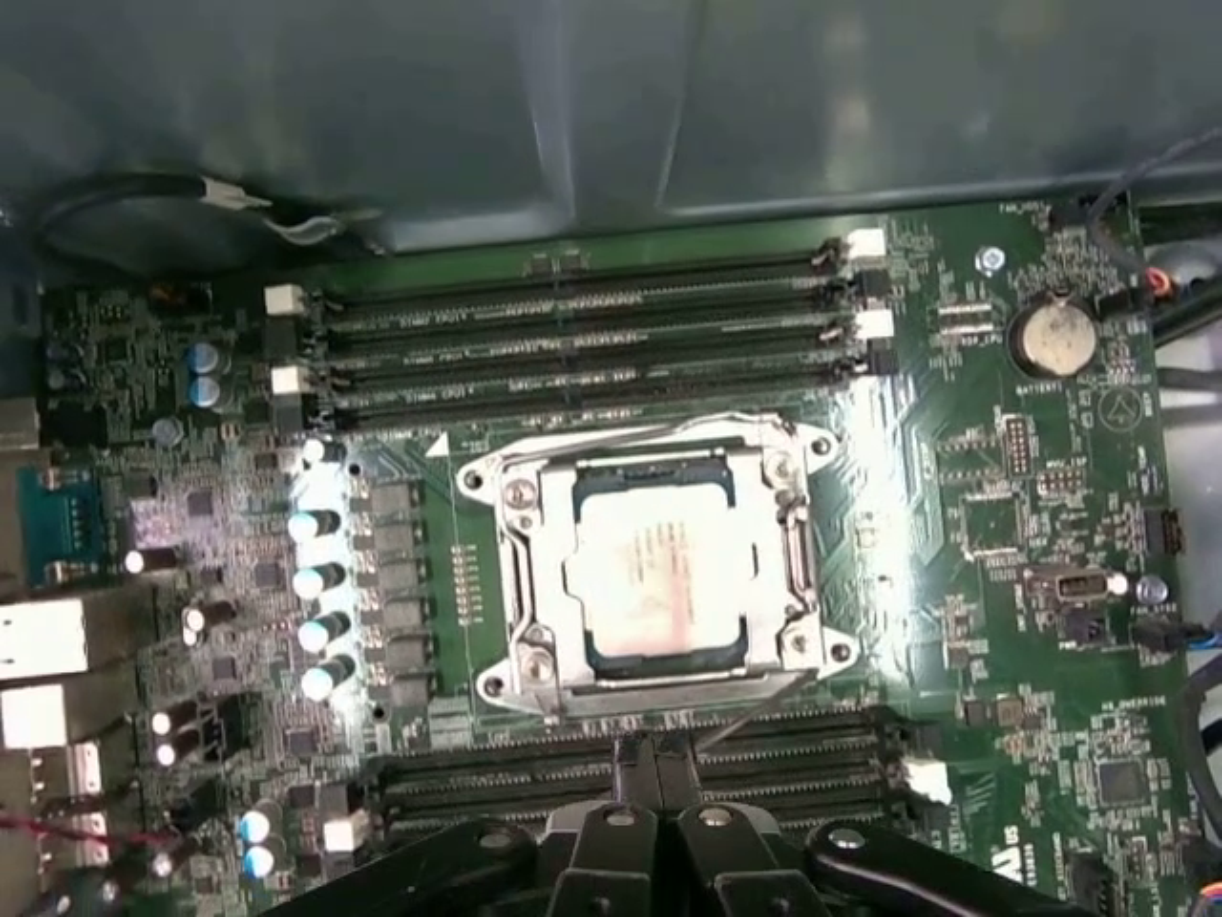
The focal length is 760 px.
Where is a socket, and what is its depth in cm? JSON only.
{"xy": [520, 575], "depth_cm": 20.3}
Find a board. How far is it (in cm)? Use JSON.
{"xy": [993, 518], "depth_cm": 20.9}
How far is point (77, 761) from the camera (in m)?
0.19
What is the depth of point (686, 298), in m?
0.21
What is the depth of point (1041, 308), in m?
0.20
